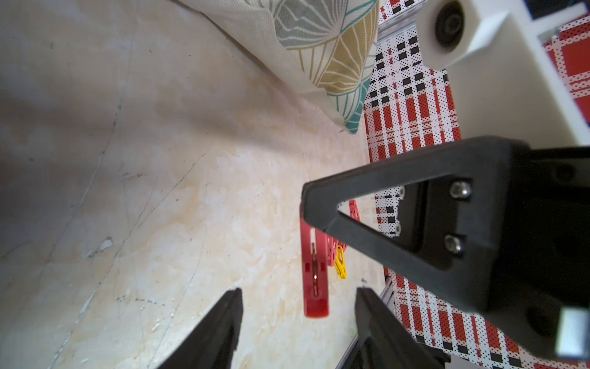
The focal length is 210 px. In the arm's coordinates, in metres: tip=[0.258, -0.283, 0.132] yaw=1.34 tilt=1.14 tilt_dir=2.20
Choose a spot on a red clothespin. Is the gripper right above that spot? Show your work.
Red clothespin: pixel (316, 287)
Where the gripper would land: (171, 279)
Error right in the picture ≈ 0.018 m
Error up in the picture ≈ 0.002 m
Picture right, in the arm's axes = (cos(yaw), sin(yaw)) = (cos(1.34), sin(1.34)) = (0.229, 0.973)
Picture up, in the arm's axes = (-sin(yaw), cos(yaw)) = (-0.973, 0.229)
Move = error right × picture right + error up × picture up = 0.018 × (0.229, 0.973) + 0.002 × (-0.973, 0.229) = (0.002, 0.018) m
New position = tip + move = (0.258, -0.283) + (0.002, 0.018) = (0.260, -0.265) m
Length of the move = √(0.002² + 0.018²) = 0.018 m
Lined up (within 0.02 m)? 0.018 < 0.02, so yes
